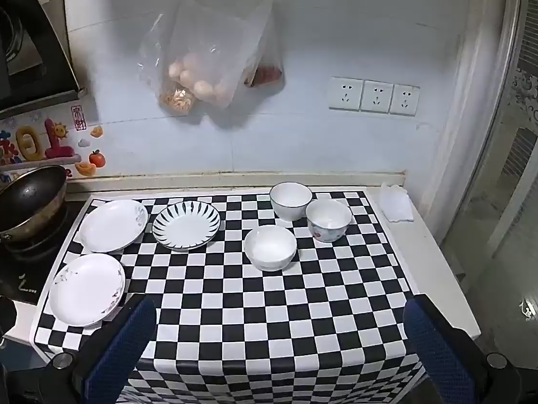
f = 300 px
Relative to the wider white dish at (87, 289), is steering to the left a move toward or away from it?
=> Toward
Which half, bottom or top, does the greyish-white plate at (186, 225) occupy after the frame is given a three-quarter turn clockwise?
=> Bottom
